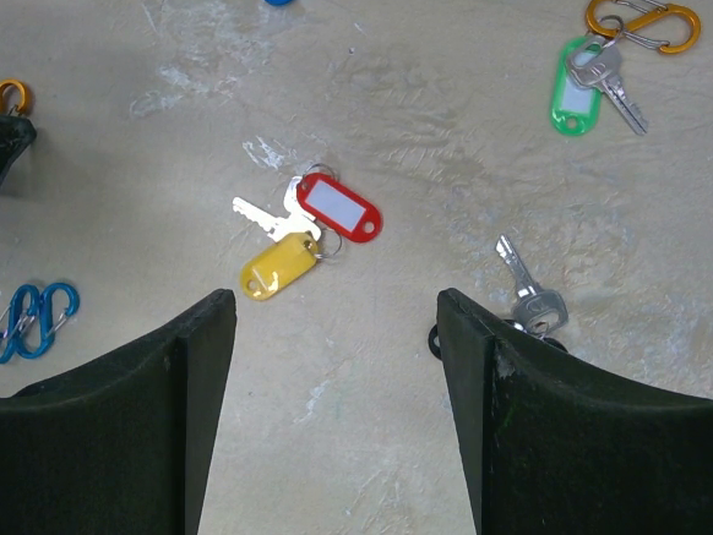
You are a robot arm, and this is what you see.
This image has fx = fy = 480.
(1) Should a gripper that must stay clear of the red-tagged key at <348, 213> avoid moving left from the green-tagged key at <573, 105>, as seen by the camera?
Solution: Yes.
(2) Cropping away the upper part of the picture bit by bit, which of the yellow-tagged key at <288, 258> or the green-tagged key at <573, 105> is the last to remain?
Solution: The yellow-tagged key.
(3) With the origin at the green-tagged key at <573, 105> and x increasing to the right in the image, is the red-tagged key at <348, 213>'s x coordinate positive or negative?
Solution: Negative.
